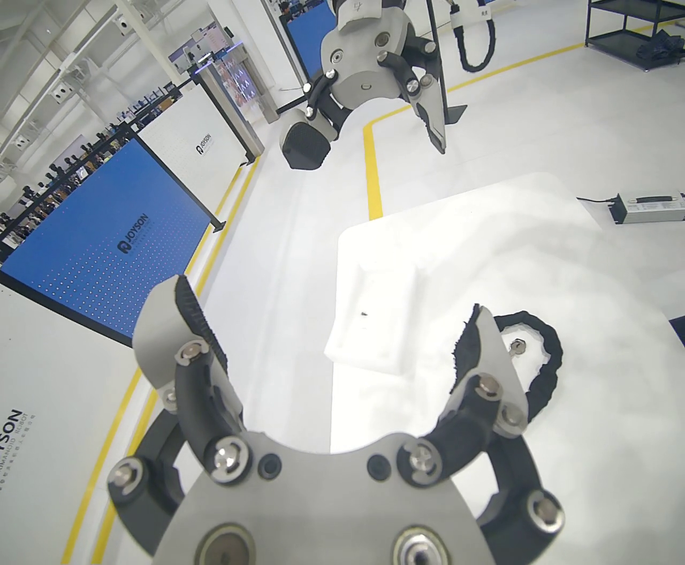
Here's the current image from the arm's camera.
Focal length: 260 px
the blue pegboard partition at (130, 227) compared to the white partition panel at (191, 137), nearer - The blue pegboard partition.
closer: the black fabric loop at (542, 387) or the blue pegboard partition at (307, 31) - The black fabric loop.
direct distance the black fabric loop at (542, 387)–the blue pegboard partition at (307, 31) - 214.7 inches.
